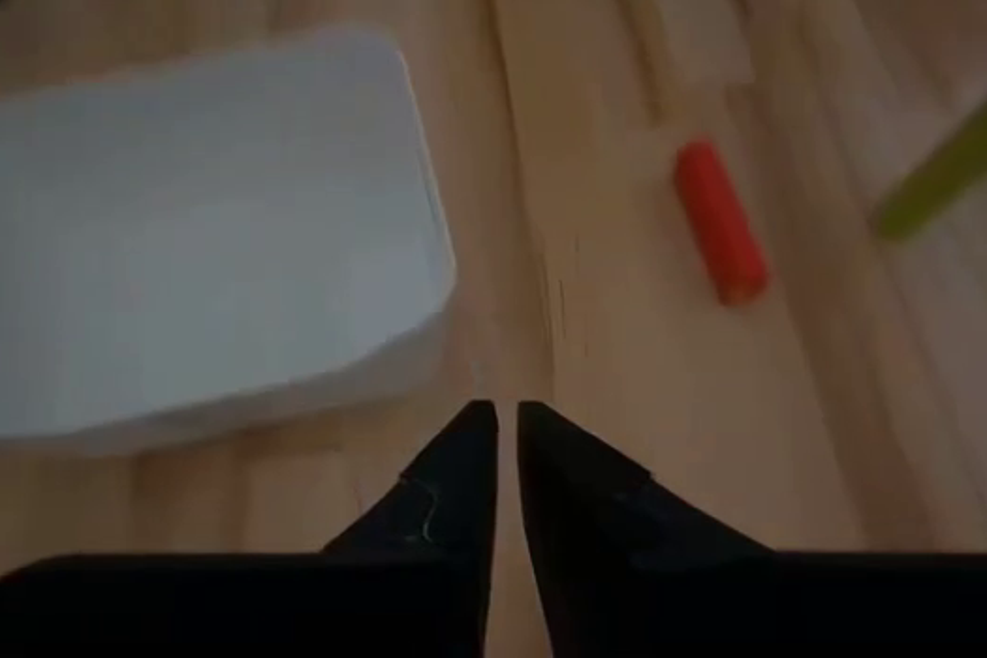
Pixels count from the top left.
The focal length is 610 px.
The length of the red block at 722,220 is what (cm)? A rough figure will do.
~8 centimeters
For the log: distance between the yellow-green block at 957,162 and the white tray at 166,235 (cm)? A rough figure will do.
~35 centimeters
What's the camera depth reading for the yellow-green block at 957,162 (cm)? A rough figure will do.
~24 centimeters
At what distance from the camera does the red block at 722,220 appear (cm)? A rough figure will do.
~27 centimeters
